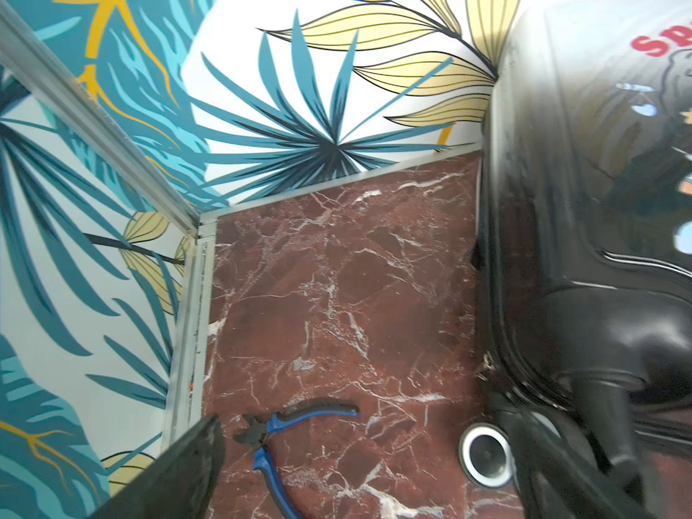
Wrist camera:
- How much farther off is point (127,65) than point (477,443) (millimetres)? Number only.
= 110
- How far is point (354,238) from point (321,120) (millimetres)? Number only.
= 194
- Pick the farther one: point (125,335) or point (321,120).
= point (321,120)
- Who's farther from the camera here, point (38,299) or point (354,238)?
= point (354,238)
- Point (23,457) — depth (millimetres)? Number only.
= 289
